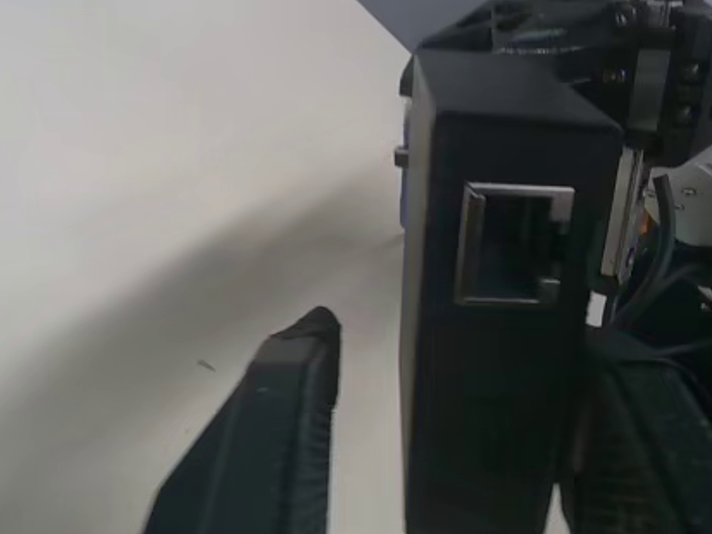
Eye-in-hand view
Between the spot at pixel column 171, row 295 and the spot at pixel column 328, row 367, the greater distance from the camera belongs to the spot at pixel column 171, row 295.
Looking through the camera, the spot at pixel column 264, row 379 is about 7.7 cm away.
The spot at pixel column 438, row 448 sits 8.7 cm from the camera.
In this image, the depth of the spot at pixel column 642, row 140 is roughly 15.2 cm.
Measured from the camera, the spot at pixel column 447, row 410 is 8.5 cm away.
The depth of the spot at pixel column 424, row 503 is 9.0 cm.
